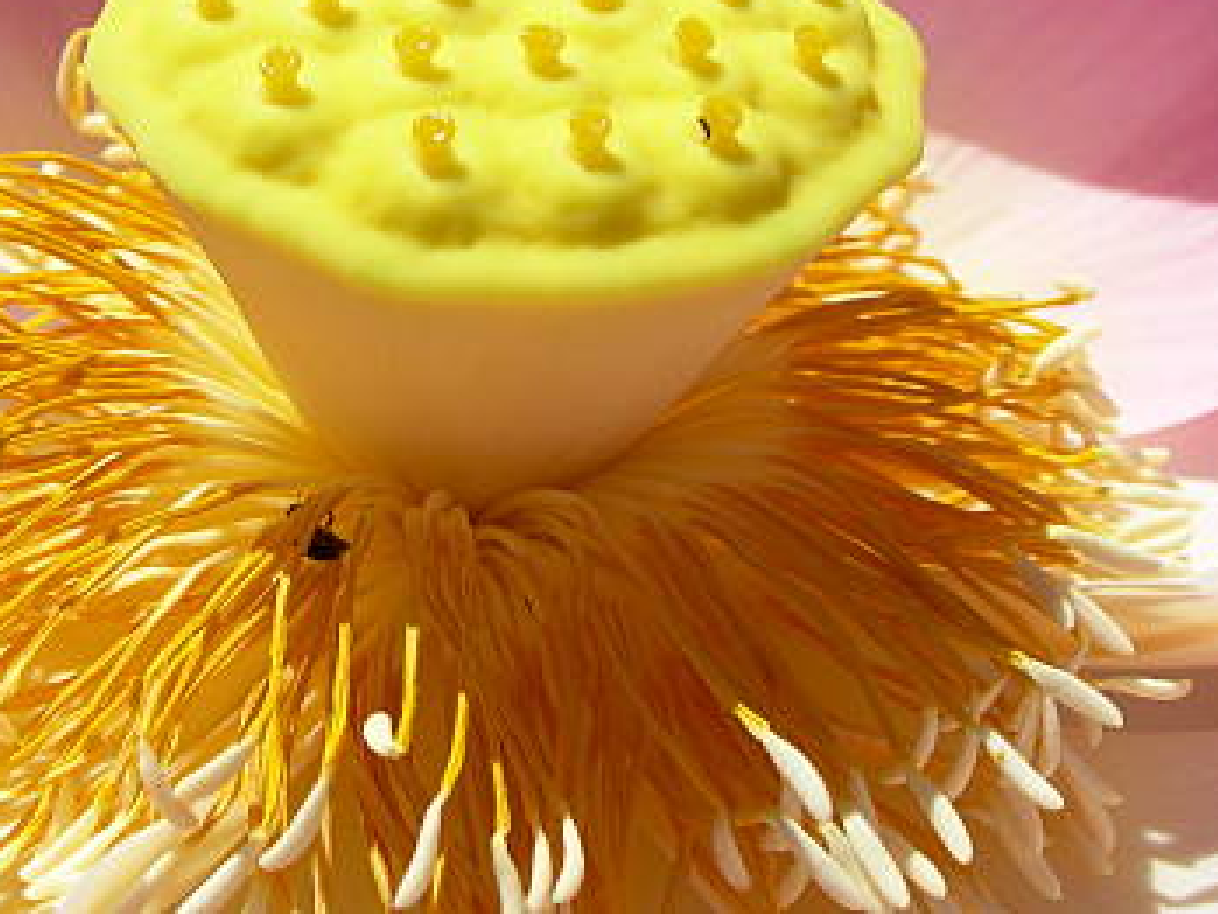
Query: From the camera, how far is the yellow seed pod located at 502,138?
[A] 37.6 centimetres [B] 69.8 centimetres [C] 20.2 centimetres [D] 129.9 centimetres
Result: C
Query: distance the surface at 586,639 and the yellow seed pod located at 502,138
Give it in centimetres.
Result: 2.6 centimetres
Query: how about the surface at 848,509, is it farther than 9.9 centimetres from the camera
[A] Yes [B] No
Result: A
